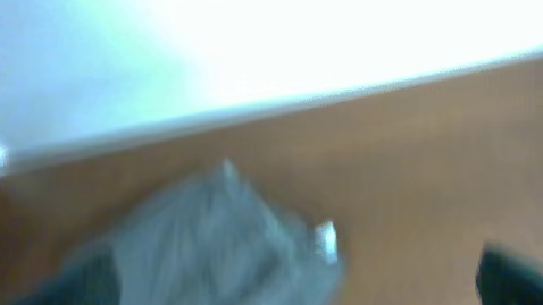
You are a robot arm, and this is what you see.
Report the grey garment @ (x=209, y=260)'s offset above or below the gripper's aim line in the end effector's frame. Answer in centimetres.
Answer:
Down by 26.3 cm.
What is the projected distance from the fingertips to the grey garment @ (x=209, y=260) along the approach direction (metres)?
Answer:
Approx. 0.266 m.
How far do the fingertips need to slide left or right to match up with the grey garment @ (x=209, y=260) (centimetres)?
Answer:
Left by 11.2 cm.
